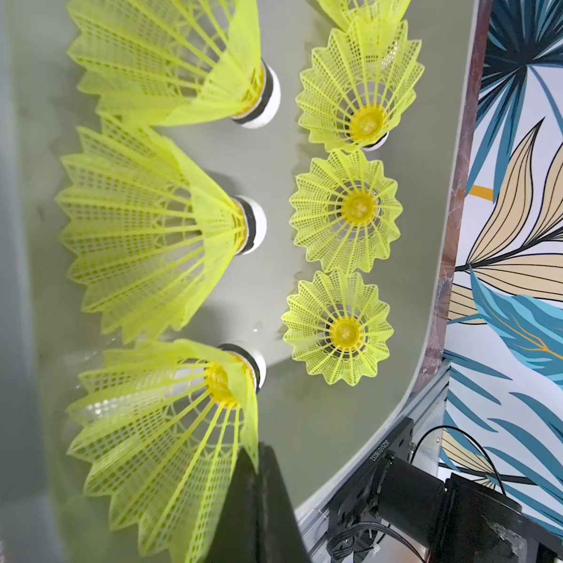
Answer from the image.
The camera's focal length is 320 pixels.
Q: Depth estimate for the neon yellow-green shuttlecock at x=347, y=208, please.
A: 20.2 centimetres.
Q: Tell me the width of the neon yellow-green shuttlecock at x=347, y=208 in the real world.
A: 6.0 centimetres.
